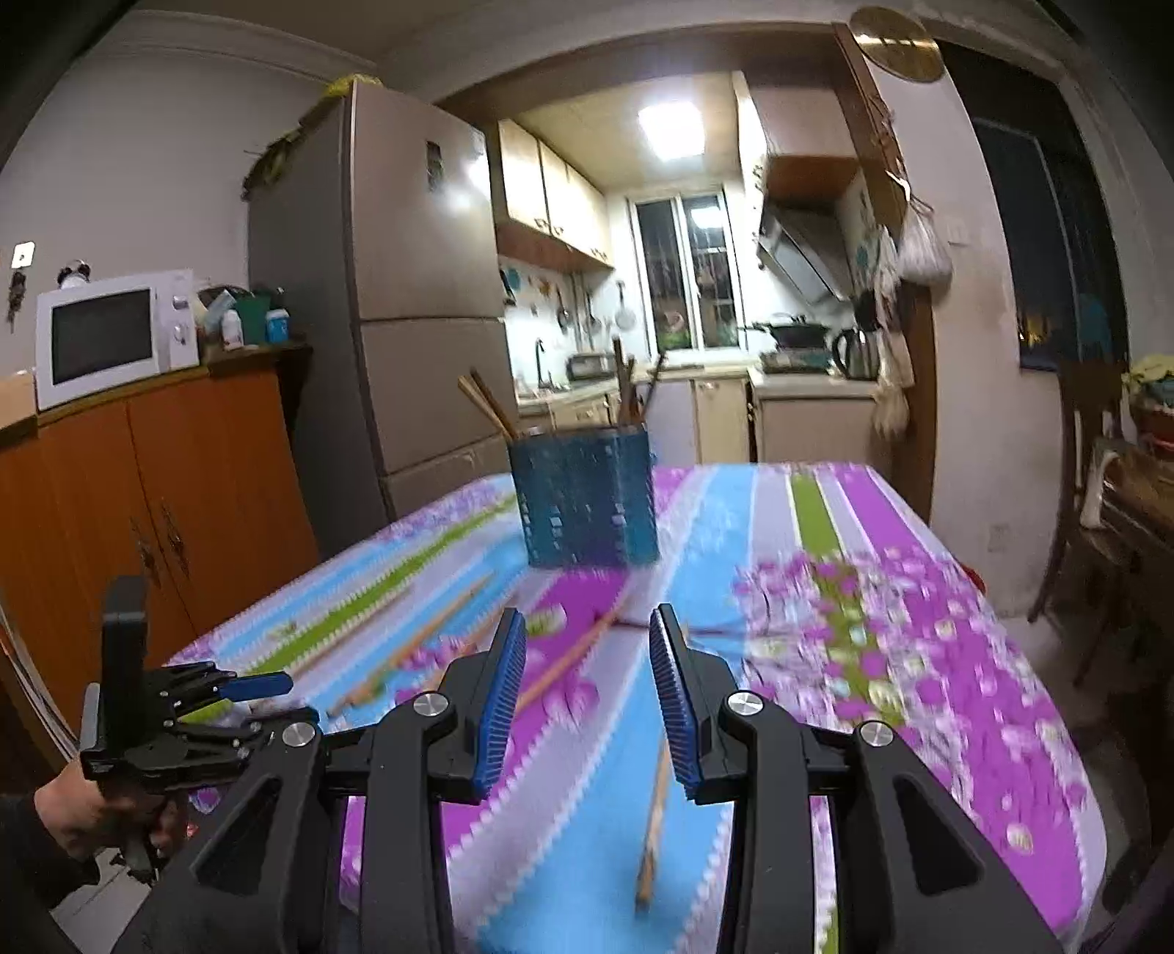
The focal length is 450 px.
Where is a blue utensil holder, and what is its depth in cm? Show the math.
Position in the image: (585, 481)
Opposite edges: (577, 428), (589, 565)
Span in the image = sqrt((589 - 577)**2 + (565 - 428)**2) = 138 px
Physical span ~ 13.8 cm
Depth = focal length * physical span / span in the image = 450 * 13.8 / 138 = 45.0 cm
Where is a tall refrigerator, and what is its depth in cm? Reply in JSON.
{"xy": [373, 230], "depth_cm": 80.2}
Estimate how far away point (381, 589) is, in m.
0.470
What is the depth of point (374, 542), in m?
0.624
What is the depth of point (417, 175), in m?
0.877
